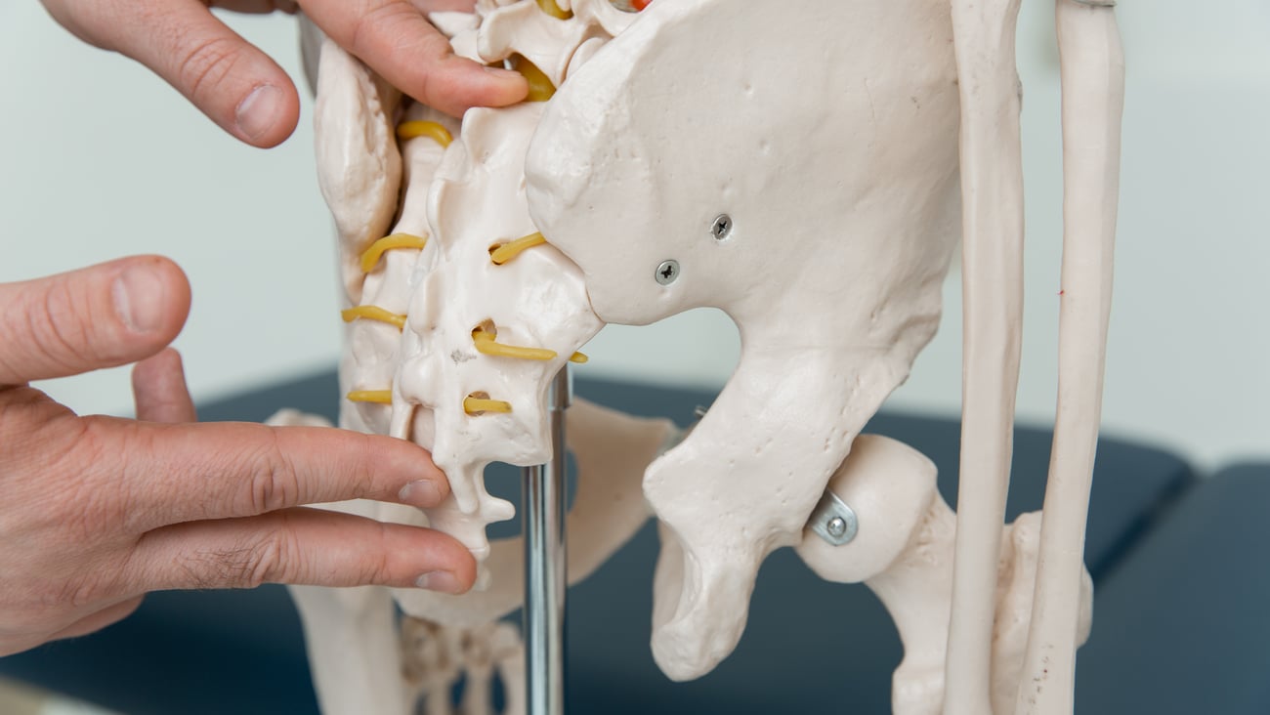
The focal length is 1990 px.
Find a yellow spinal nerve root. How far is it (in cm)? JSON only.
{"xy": [506, 351], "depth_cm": 51.9}
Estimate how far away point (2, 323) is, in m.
0.491
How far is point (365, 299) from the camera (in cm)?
58.0
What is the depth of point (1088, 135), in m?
0.510
